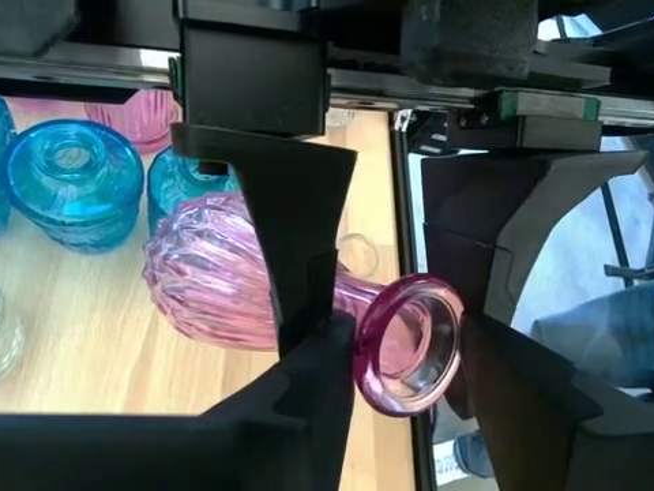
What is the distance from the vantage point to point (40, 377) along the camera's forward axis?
291 mm

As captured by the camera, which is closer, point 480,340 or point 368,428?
point 480,340

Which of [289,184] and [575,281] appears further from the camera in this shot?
[575,281]

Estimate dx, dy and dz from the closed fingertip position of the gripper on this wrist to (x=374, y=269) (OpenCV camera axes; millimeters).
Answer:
(42, 11, 465)

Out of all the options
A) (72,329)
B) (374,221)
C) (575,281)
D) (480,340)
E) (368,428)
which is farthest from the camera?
(575,281)

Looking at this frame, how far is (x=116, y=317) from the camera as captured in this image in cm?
31.8

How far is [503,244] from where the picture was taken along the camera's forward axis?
107mm

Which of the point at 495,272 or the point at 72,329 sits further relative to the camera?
the point at 72,329

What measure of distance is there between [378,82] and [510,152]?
40mm

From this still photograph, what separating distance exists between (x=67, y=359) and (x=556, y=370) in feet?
1.03

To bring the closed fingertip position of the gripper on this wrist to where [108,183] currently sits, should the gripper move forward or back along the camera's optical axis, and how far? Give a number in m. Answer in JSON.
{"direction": "forward", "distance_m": 0.158}

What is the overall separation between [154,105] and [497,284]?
11.95 inches

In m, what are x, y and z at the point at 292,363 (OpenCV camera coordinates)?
(-0.006, 0.020, 0.075)

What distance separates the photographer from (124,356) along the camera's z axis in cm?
31.1

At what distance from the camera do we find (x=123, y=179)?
0.27 metres

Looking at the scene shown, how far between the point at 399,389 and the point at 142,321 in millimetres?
261

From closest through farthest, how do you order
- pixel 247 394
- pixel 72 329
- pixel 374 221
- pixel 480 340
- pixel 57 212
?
pixel 247 394
pixel 480 340
pixel 57 212
pixel 72 329
pixel 374 221

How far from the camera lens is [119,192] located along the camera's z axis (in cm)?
26.9

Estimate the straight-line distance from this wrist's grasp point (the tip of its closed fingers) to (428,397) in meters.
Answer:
0.02

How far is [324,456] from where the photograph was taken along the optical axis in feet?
0.22

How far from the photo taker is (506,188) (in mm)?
108

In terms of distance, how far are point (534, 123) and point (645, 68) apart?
31 millimetres

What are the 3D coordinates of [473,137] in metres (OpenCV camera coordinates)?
(0.039, -0.029, 0.115)

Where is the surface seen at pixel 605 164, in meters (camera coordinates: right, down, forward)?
(0.069, -0.020, 0.103)

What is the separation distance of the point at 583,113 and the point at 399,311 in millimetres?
67

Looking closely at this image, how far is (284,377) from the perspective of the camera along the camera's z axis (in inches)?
2.74

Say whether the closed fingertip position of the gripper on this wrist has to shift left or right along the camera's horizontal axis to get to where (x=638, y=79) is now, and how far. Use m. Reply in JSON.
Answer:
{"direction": "right", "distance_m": 0.058}
